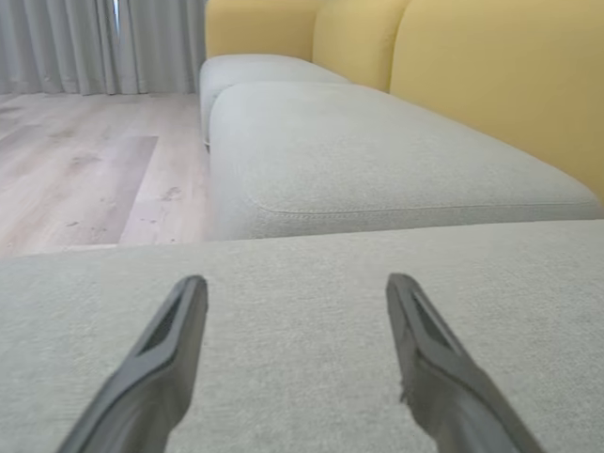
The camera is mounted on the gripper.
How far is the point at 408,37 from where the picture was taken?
1.51 m.
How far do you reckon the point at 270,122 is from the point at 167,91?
2.90 m.
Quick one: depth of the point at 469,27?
1.16 m.
